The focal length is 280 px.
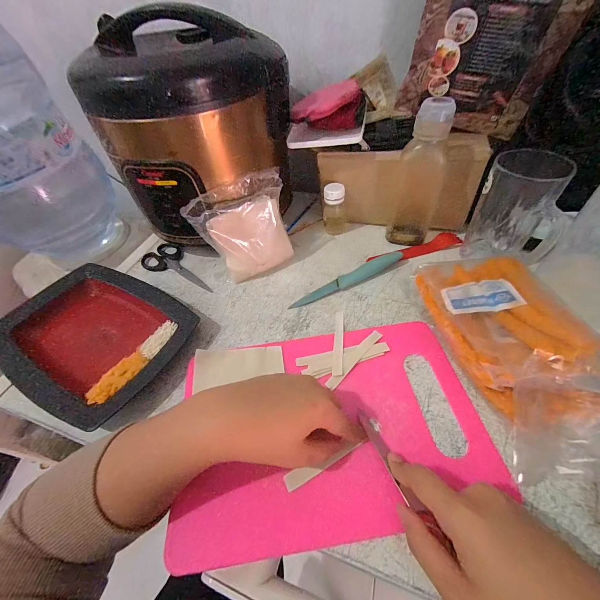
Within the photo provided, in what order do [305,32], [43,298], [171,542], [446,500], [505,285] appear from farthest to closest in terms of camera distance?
[305,32]
[43,298]
[505,285]
[171,542]
[446,500]

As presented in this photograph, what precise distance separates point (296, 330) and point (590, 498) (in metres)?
0.299

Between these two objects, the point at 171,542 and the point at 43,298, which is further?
the point at 43,298

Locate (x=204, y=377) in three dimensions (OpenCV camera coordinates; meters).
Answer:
(-0.106, 0.085, 0.310)

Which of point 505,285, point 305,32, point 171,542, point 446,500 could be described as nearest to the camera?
point 446,500

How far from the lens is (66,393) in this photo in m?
0.295

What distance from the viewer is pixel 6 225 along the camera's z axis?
0.488 meters

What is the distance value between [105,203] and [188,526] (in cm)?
63.4

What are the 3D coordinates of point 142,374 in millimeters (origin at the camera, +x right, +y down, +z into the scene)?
(-174, 82, 309)

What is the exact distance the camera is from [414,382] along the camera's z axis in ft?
0.985

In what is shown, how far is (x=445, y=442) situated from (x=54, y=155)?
2.281 ft

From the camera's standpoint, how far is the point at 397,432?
268 millimetres

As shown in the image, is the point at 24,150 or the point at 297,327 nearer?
the point at 297,327

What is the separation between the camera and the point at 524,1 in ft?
0.947

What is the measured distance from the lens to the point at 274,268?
0.430 m

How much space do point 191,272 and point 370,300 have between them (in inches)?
10.90

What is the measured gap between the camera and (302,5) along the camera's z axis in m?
0.415

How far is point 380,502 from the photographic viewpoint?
238 mm

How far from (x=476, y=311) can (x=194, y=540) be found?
33.1cm

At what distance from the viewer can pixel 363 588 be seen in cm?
80.8

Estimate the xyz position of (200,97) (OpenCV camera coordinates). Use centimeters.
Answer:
(-12.3, -25.1, 34.7)

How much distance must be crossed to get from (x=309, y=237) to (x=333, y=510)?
1.217 feet

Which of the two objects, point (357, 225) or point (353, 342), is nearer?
point (353, 342)
